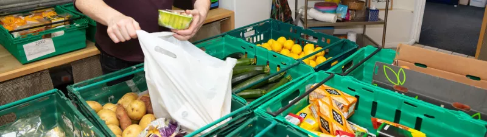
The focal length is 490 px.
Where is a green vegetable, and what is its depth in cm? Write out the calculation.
Pixel: (250, 69)
Edge pixels: (233, 70), (268, 68)
Apparent size = sqrt((268 - 233)**2 + (70 - 68)**2) = 35 px
Real size ~ 14.1 cm
Distance = focal length * real size / apparent size = 490 * 14.1 / 35 = 197.4 cm
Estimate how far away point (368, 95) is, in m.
1.650
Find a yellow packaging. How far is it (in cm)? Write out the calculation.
Pixel: (336, 98)
Edge pixels: (315, 89), (354, 108)
Apparent size = sqrt((354 - 315)**2 + (108 - 89)**2) = 43 px
Real size ~ 14.6 cm
Distance = focal length * real size / apparent size = 490 * 14.6 / 43 = 166.4 cm
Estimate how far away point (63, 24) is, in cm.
232.1
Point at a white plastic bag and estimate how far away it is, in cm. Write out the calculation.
Pixel: (185, 80)
Edge pixels: (137, 30), (221, 115)
Apparent size = sqrt((221 - 137)**2 + (115 - 30)**2) = 120 px
Real size ~ 38.2 cm
Distance = focal length * real size / apparent size = 490 * 38.2 / 120 = 156.0 cm
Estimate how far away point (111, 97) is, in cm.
181.7
